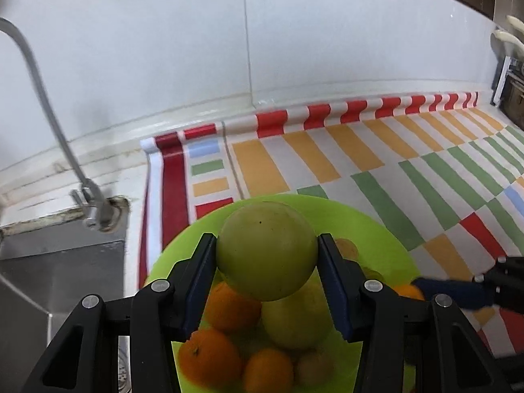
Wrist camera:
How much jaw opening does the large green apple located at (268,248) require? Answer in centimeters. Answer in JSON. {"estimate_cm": 4.4}
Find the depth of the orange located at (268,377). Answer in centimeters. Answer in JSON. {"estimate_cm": 10.8}
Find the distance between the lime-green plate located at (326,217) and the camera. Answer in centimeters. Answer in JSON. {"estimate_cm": 21.7}
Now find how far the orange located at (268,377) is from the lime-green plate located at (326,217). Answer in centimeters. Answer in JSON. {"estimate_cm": 14.5}
